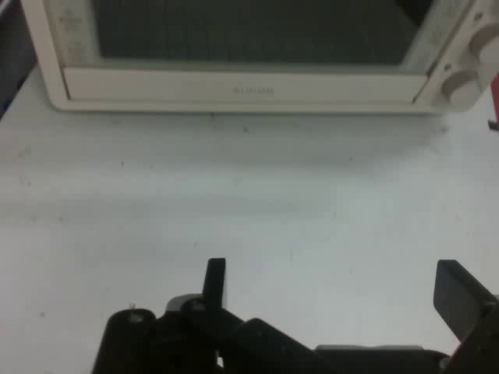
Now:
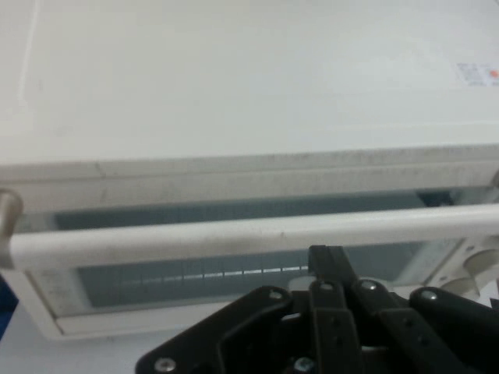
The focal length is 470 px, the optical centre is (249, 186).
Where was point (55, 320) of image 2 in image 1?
[63, 71]
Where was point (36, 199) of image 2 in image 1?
out of view
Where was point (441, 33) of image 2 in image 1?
out of view
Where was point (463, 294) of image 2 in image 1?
[465, 85]
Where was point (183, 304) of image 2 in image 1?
[191, 70]
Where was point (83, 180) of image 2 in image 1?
out of view
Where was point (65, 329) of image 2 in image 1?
[71, 91]
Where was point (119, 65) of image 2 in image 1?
out of view
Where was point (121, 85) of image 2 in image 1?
out of view
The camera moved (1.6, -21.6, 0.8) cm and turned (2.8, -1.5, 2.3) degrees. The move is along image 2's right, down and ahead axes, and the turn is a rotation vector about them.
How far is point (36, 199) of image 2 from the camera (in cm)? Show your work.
Same point in image 1: out of view, so can't triangulate
Estimated depth ~ 31.4 cm
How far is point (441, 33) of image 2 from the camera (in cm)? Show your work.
Same point in image 1: out of view, so can't triangulate
Estimated depth ~ 41.1 cm
